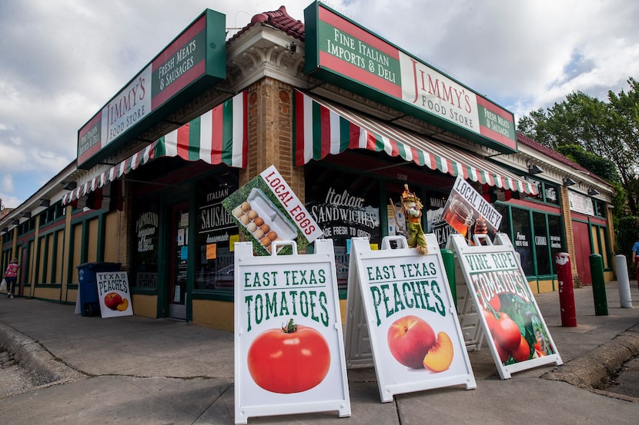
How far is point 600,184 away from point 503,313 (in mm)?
16826

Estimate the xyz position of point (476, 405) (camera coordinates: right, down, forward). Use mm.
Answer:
(1149, 1410, 3064)

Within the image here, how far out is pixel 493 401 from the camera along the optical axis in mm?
3129

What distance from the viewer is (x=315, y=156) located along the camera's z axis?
19.6 ft

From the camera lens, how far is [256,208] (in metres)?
4.01

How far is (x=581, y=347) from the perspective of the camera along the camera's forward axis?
4688mm

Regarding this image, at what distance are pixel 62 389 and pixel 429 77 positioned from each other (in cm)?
761

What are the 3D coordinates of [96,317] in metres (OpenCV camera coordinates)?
(-4.79, 2.25, 9.03)

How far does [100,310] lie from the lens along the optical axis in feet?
29.7

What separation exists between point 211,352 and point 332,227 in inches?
112

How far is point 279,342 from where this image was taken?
10.3 feet

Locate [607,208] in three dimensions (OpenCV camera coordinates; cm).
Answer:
(1273, -17, 1859)

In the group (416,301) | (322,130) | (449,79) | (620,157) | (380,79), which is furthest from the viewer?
(620,157)

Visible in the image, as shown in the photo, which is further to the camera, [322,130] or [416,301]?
[322,130]

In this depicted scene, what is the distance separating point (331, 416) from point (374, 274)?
117 cm

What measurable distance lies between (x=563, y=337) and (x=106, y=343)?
6.15 metres

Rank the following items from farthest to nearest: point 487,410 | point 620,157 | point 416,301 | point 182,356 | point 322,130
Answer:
point 620,157, point 322,130, point 182,356, point 416,301, point 487,410

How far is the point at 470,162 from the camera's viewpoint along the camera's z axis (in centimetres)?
809

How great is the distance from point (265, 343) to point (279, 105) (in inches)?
162

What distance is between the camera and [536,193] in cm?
853

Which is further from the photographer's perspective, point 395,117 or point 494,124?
point 494,124

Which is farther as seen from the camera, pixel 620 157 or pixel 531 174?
pixel 620 157

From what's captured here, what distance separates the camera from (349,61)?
259 inches
